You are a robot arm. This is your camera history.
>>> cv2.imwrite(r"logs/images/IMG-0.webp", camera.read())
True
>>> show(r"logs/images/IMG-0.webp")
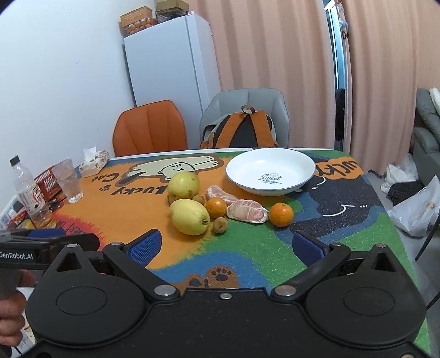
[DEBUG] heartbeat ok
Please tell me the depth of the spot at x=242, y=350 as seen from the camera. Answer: About 35 millimetres from the camera.
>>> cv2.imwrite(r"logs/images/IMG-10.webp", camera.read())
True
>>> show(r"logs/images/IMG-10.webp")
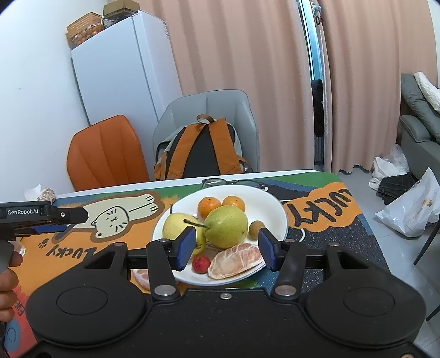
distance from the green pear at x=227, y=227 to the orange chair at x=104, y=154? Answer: Around 1057 millimetres, point to point.
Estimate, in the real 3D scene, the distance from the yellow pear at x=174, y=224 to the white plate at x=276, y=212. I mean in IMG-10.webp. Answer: Estimated: 152 millimetres.
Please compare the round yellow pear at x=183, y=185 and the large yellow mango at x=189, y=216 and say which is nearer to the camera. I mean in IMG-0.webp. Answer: The large yellow mango is closer to the camera.
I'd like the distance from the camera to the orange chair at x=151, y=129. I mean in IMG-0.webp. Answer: The orange chair at x=151, y=129 sits about 1229 millimetres away.
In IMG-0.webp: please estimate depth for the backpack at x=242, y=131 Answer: 897 millimetres from the camera.
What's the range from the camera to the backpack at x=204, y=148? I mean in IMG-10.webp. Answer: It's roughly 724 millimetres from the lens.
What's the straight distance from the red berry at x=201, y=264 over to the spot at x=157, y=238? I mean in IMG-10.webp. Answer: Somewhere around 87 millimetres.
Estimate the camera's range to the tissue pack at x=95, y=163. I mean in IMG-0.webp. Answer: It's 672 millimetres away.
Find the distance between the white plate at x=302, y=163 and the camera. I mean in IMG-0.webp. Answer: Estimated at 474 millimetres.
